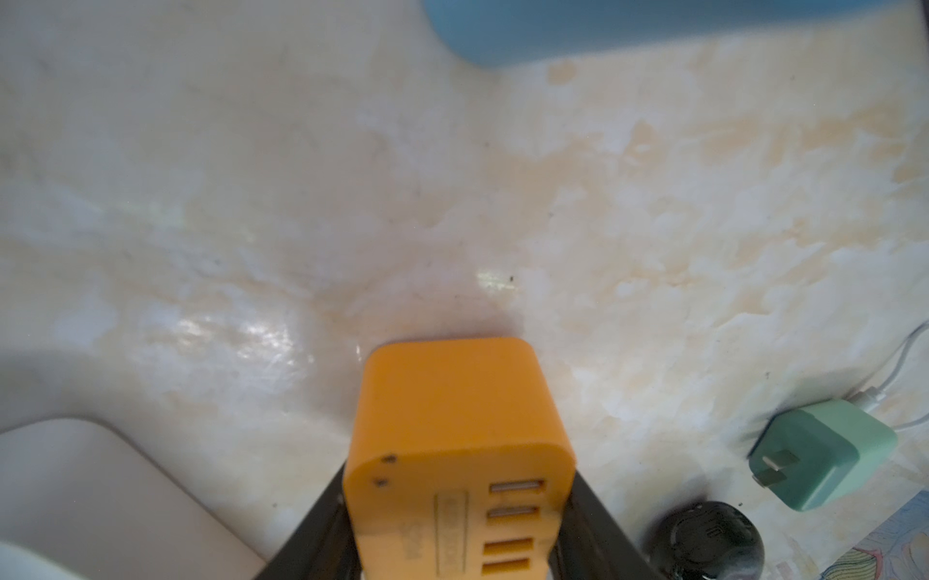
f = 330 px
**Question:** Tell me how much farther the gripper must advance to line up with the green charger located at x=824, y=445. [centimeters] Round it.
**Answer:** 4

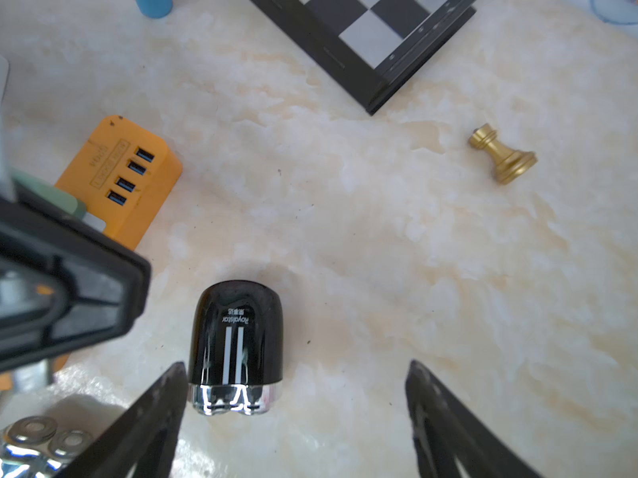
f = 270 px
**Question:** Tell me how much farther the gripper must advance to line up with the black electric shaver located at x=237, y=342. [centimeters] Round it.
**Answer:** 5

